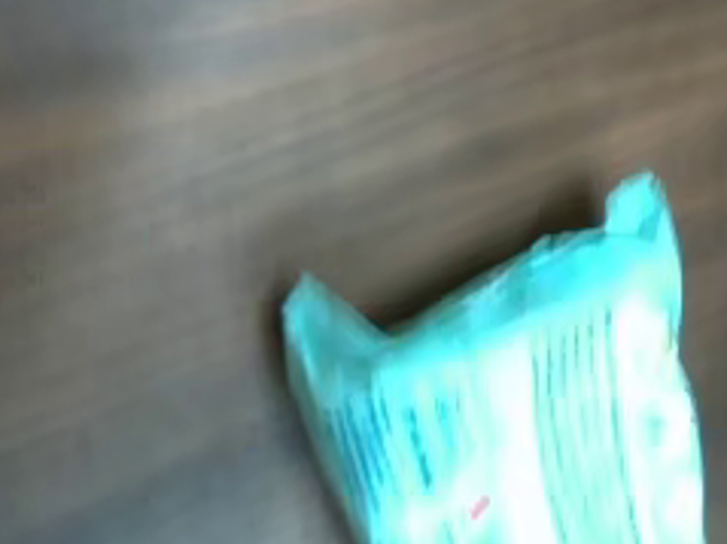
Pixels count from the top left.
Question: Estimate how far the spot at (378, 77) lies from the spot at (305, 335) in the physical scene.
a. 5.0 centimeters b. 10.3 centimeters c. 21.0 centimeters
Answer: a. 5.0 centimeters

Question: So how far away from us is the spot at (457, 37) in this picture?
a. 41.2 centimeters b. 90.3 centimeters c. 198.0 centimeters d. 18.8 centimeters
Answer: d. 18.8 centimeters

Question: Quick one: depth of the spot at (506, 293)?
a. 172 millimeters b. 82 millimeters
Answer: a. 172 millimeters

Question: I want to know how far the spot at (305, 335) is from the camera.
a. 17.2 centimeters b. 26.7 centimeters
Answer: a. 17.2 centimeters

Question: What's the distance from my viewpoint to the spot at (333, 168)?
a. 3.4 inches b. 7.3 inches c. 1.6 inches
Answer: b. 7.3 inches

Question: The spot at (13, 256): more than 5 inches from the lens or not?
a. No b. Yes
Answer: b. Yes

